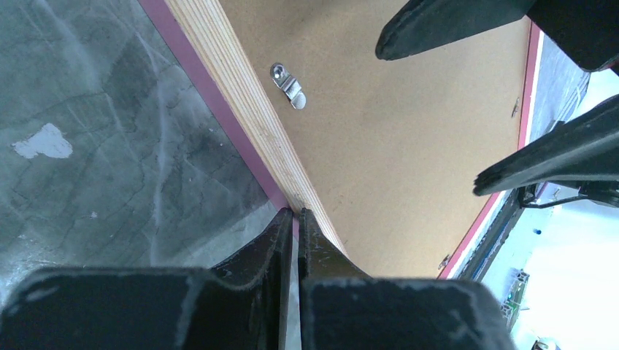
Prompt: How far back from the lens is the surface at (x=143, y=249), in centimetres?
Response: about 12.3 centimetres

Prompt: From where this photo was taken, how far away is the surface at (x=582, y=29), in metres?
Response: about 0.121 metres

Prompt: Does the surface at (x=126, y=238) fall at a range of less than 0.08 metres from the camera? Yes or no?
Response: no

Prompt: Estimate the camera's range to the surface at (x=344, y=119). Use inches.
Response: about 6.6 inches

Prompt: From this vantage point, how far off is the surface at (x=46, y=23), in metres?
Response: about 0.085 metres

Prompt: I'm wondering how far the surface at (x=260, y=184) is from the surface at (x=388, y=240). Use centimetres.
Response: about 13.3 centimetres

